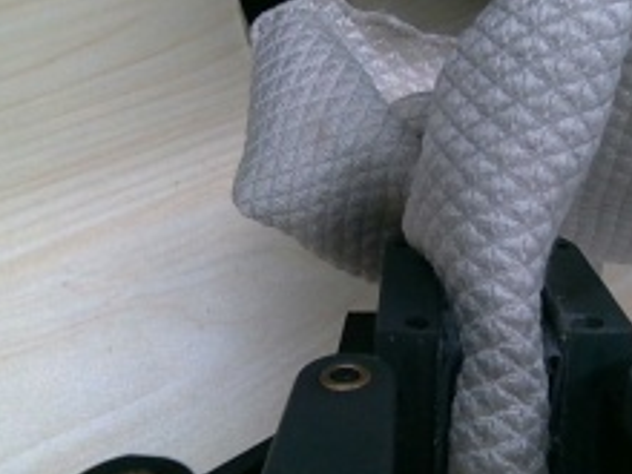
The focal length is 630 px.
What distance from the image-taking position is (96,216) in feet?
0.715

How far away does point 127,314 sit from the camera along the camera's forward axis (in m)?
0.200

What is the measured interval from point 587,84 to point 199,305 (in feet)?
0.475

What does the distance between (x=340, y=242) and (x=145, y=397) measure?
0.286 ft

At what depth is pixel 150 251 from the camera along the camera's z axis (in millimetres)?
210

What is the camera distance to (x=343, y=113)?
0.391ft

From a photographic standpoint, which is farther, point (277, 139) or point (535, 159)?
point (277, 139)

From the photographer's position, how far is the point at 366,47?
12.9 centimetres

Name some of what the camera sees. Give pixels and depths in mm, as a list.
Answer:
- cloth [504,176]: 84 mm

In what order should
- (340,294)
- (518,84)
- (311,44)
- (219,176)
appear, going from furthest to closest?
(219,176)
(340,294)
(311,44)
(518,84)

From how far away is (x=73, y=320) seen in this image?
0.656 feet

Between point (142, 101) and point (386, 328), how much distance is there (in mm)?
187

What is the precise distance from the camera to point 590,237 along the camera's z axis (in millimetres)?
126

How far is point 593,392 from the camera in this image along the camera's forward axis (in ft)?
0.249

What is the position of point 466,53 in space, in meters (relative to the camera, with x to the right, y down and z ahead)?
(0.022, -0.026, 0.087)

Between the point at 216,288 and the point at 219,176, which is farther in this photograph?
the point at 219,176

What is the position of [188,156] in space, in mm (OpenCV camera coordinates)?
(-43, -28, 228)

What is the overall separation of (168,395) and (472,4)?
0.641 feet
